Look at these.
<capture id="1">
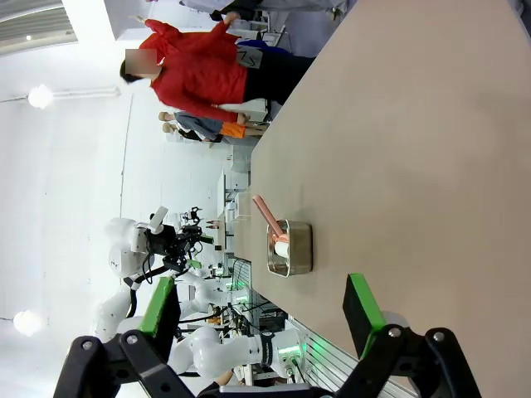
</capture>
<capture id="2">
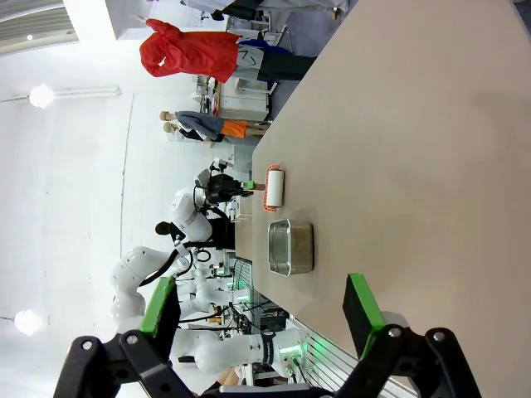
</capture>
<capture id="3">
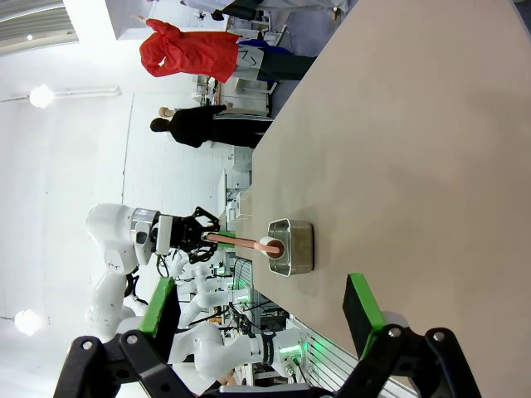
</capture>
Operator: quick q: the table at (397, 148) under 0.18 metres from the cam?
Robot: nope
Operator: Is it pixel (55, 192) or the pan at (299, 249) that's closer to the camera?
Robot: the pan at (299, 249)
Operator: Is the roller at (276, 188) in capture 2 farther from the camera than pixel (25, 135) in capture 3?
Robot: nope
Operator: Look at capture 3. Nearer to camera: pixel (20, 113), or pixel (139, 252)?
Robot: pixel (139, 252)
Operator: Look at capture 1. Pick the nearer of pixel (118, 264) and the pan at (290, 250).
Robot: the pan at (290, 250)
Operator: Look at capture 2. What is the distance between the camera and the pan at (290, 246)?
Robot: 0.594 metres
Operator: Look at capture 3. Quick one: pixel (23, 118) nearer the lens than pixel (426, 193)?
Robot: nope
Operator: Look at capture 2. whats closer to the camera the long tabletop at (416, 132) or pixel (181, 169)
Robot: the long tabletop at (416, 132)
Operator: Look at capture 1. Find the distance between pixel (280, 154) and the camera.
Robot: 0.866 metres
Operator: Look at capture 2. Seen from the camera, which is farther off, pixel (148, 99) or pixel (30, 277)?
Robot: pixel (148, 99)
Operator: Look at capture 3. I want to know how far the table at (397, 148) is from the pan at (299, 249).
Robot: 0.309 metres
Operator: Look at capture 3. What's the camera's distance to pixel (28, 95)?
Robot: 4.259 metres
